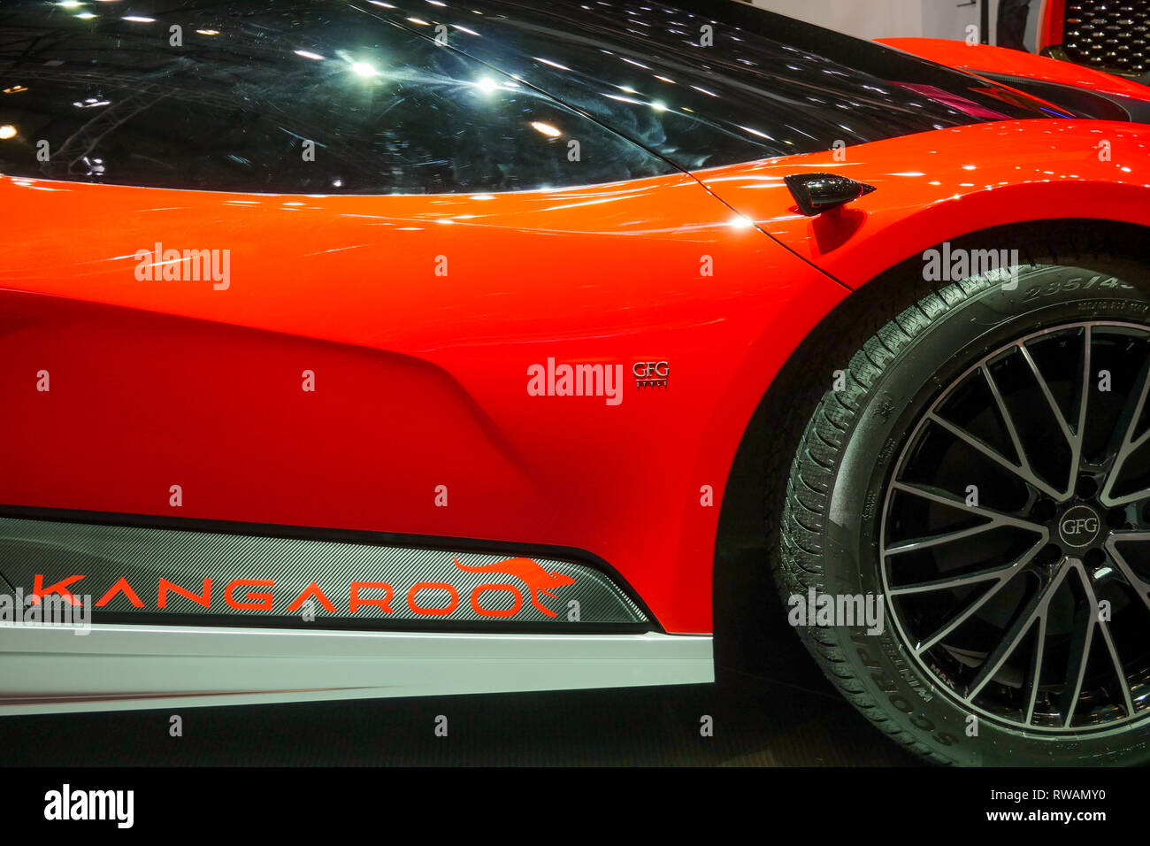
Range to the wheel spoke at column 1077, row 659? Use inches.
About 81.0 inches.

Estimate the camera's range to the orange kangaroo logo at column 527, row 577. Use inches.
About 77.5 inches.

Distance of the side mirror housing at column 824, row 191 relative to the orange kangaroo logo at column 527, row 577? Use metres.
About 0.664 metres.

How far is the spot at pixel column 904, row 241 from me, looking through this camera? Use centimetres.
About 191.2 centimetres.

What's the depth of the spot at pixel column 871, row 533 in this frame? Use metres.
About 1.984 metres.

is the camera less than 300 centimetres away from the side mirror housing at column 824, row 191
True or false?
True.

